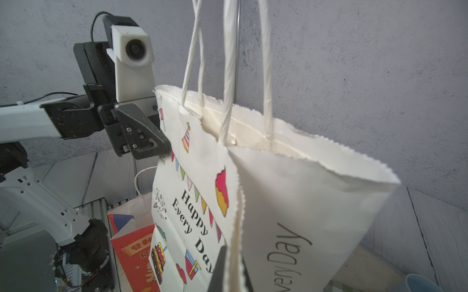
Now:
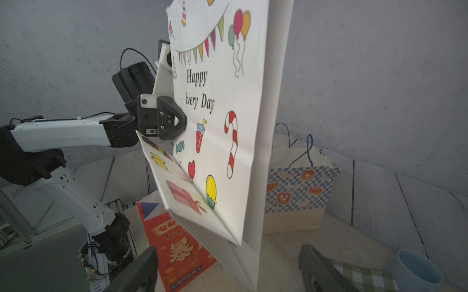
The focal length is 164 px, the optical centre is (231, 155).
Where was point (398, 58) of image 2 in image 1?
[423, 55]
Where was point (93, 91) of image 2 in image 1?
[70, 79]
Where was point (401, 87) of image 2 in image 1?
[423, 90]
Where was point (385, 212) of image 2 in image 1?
[392, 228]
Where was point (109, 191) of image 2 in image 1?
[91, 189]
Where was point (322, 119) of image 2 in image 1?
[328, 121]
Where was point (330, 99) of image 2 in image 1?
[339, 99]
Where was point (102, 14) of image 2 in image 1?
out of view
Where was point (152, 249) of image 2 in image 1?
on the gripper
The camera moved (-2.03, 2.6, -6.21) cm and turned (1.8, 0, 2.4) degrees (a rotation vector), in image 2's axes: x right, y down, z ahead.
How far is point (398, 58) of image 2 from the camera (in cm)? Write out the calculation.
In image 1: (423, 55)
Lens distortion: small, but non-square pixels can throw off triangulation
Depth by eye: about 45.7 cm
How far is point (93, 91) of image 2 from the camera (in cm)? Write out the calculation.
In image 1: (70, 79)
Lens distortion: small, but non-square pixels can throw off triangulation
Depth by eye: about 57.6 cm
